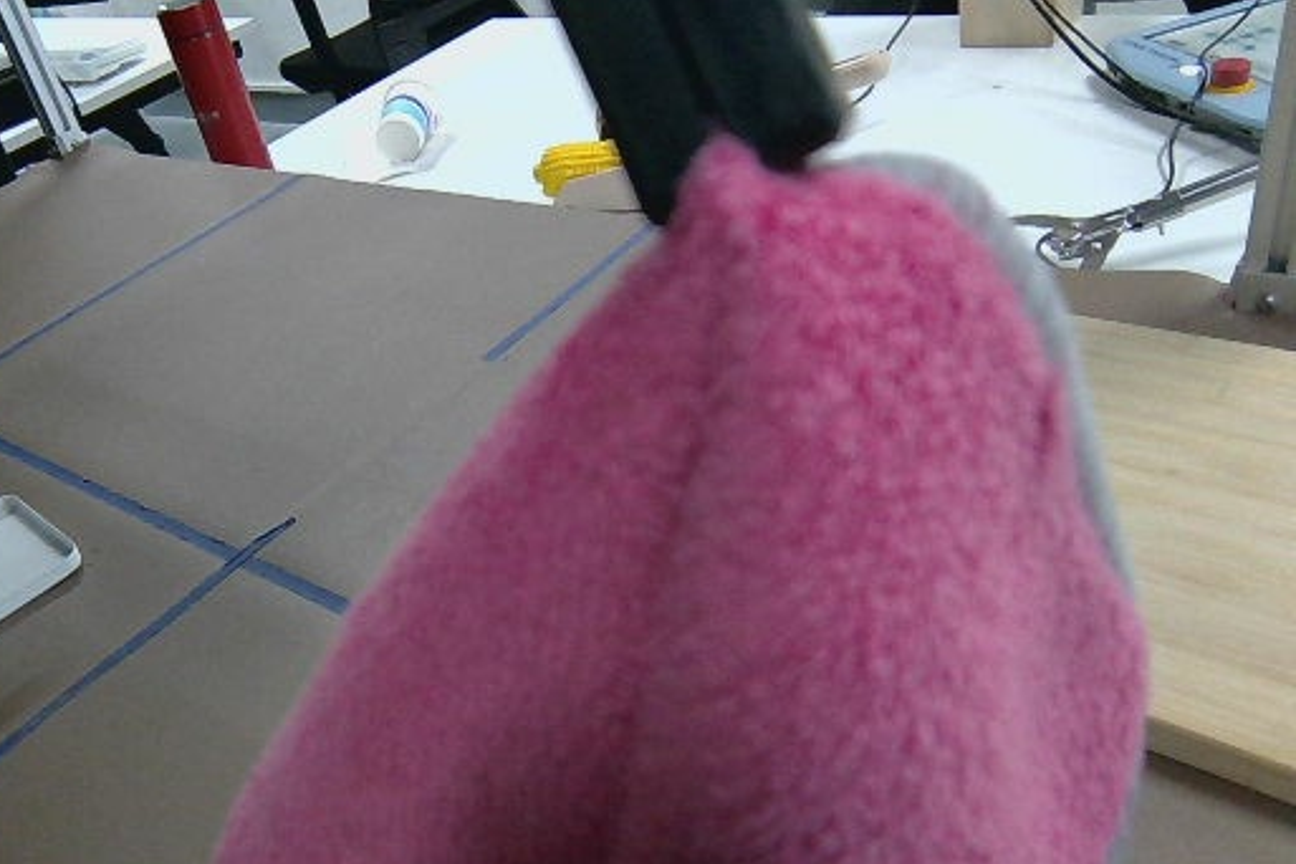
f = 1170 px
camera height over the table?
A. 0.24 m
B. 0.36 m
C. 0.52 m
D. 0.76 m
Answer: B
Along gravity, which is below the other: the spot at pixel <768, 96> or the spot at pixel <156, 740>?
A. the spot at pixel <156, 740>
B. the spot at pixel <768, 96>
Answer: A
